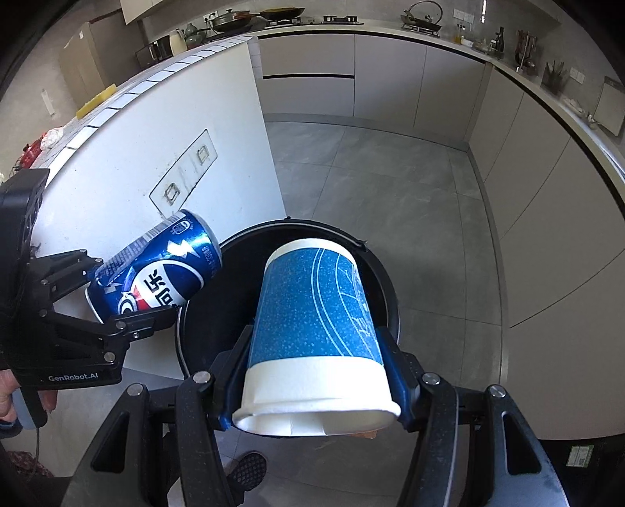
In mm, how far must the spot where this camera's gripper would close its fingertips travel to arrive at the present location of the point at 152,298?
110

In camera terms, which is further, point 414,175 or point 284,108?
point 284,108

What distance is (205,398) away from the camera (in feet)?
0.209

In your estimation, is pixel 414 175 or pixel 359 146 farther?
pixel 359 146

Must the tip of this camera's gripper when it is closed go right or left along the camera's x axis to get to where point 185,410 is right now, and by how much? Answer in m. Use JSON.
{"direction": "left", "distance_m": 0.039}

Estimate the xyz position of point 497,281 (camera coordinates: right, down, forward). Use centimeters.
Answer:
(87.7, 6.2, 89.9)

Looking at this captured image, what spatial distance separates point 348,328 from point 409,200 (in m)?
1.232

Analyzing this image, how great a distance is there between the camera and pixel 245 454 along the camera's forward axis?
657 mm

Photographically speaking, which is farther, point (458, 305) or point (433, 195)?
point (433, 195)

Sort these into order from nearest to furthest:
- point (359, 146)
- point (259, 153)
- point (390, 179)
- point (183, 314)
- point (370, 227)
1. point (183, 314)
2. point (259, 153)
3. point (370, 227)
4. point (390, 179)
5. point (359, 146)

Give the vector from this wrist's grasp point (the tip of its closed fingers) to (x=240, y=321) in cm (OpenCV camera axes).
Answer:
(-11.4, 4.5, 21.7)

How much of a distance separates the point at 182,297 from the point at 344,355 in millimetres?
140

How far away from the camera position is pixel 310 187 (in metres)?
1.224

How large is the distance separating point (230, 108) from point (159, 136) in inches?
8.41

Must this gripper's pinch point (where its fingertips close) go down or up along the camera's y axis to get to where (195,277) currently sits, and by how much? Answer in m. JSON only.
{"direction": "up", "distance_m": 0.030}

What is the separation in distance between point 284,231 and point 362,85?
59.55 inches

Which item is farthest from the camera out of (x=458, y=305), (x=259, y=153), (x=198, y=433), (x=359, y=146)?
(x=359, y=146)

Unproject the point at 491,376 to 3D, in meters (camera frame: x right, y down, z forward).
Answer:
(0.736, 0.448, 0.711)

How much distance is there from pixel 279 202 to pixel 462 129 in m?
1.412

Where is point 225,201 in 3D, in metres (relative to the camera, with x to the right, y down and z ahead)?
(-0.202, -0.152, 0.503)

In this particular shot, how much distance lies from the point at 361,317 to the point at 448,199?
4.402 feet

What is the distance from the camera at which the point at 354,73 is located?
3.706 ft

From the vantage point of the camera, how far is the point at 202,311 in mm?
267

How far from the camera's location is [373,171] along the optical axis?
49.81 inches

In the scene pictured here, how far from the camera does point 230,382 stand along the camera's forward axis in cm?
7.1

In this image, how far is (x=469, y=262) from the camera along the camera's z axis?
96.1cm

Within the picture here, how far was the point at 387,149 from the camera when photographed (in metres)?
1.365
